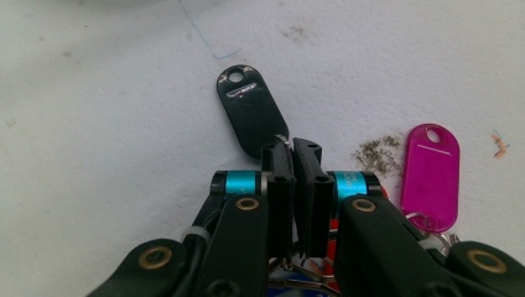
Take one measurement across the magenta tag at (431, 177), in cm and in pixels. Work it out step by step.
Real size ≈ 2.3 cm
Edges: (403, 176), (458, 179)
Apparent size = √((458 − 403)² + (179 − 176)²) = 55 px
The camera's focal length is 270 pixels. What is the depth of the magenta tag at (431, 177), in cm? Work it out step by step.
Depth = focal length × real size / apparent size = 270 × 2.3 / 55 = 11.3 cm
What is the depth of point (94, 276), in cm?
10.1
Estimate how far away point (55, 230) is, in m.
0.105
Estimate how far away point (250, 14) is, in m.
0.138
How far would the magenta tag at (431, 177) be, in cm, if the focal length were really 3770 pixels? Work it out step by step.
Depth = focal length × real size / apparent size = 3770 × 2.3 / 55 = 157.7 cm
